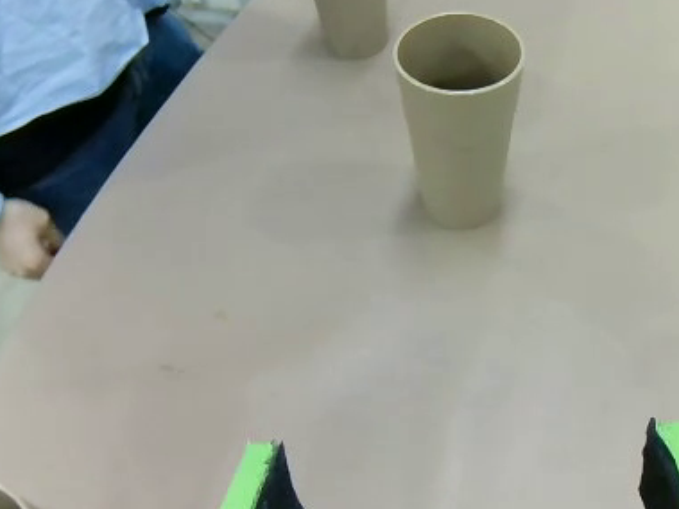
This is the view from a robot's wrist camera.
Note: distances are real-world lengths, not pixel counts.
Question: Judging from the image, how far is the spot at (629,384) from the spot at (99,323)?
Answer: about 42.5cm

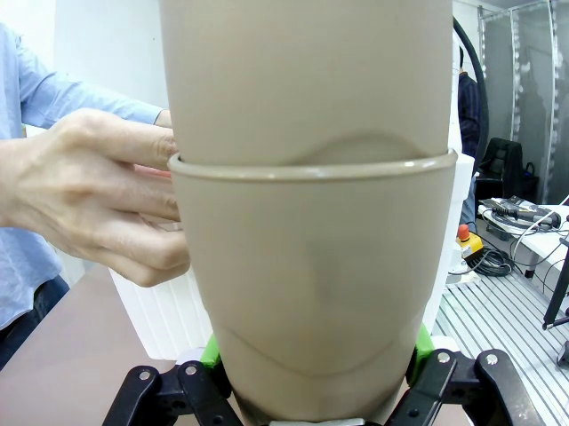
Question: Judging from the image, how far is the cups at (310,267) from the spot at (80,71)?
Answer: about 231.8cm

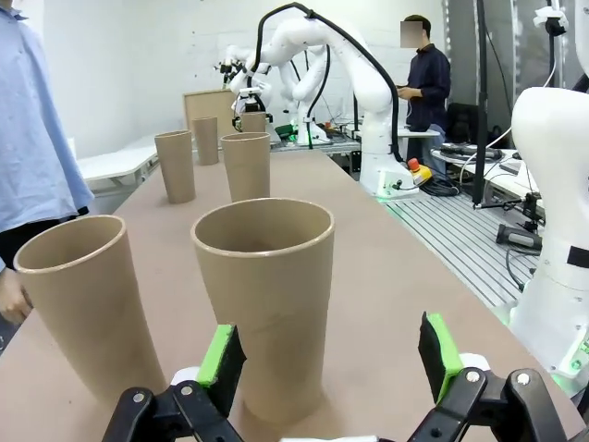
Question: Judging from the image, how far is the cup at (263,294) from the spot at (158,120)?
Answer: about 379.1cm

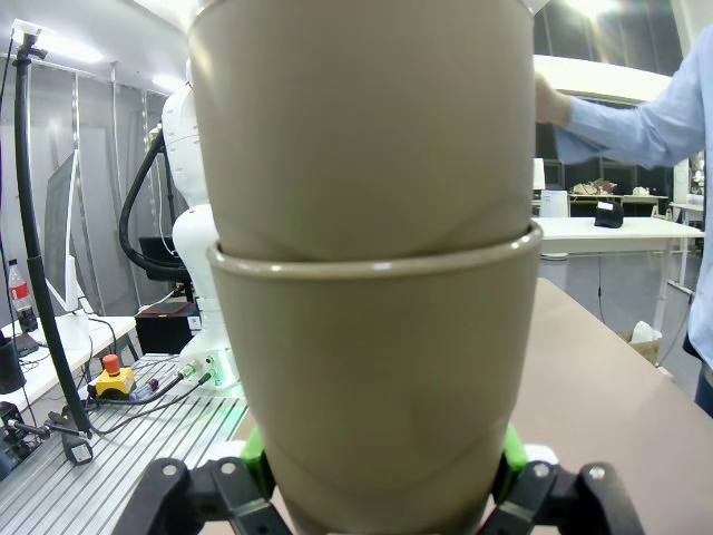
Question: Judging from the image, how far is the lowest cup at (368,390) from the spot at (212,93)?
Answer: about 6.0cm

